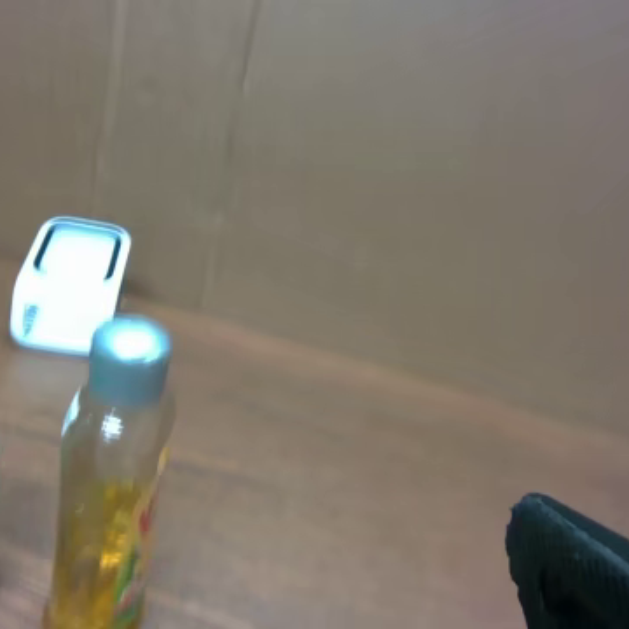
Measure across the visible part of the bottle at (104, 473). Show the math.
Actual span ≈ 3.9 cm
Edges: (62, 467), (157, 482)
Span in pixels = √((157 - 62)² + (482 - 467)²) = 96 px
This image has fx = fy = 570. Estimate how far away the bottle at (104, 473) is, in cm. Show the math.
Distance = focal length · actual span / span in pixels = 570 · 3.9 / 96 = 23.2 cm
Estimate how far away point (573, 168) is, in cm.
52.7
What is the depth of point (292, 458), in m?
0.438
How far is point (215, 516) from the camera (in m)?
0.365
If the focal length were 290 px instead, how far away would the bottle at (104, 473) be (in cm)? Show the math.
Distance = focal length · actual span / span in pixels = 290 · 3.9 / 96 = 11.8 cm
